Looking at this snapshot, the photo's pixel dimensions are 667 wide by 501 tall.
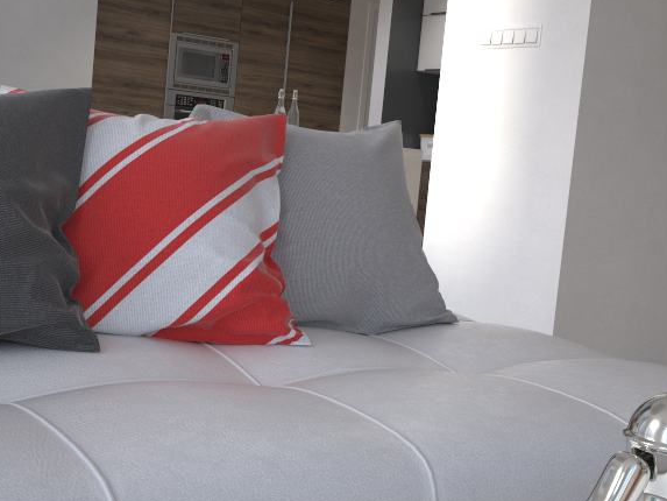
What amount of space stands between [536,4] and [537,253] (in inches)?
35.7

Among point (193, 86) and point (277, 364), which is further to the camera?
point (193, 86)

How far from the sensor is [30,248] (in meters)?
1.53

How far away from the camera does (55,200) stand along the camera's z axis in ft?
5.33

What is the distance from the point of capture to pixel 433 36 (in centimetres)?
740

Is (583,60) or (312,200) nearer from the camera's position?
(312,200)

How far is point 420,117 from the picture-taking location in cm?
762

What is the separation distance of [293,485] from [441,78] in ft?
10.5

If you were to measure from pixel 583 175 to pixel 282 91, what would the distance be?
2508mm

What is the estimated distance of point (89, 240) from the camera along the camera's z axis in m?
1.66

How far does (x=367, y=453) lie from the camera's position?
1239mm

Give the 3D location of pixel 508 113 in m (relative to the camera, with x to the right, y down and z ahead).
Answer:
(0.65, -0.51, 3.86)

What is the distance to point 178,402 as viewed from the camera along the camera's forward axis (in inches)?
50.8

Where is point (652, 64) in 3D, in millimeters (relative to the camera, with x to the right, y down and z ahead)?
(1164, -678, 3779)

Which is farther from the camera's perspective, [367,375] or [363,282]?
[363,282]

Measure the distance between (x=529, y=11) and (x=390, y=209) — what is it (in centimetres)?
200

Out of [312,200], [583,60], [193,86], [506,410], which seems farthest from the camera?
[193,86]

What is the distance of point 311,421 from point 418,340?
0.72 metres

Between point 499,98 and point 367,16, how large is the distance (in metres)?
5.19

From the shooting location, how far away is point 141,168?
173 centimetres

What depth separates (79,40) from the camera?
7.45m

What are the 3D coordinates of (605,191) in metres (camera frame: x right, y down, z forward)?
(0.98, -0.21, 3.72)

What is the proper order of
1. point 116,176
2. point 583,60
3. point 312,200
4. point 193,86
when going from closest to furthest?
point 116,176, point 312,200, point 583,60, point 193,86
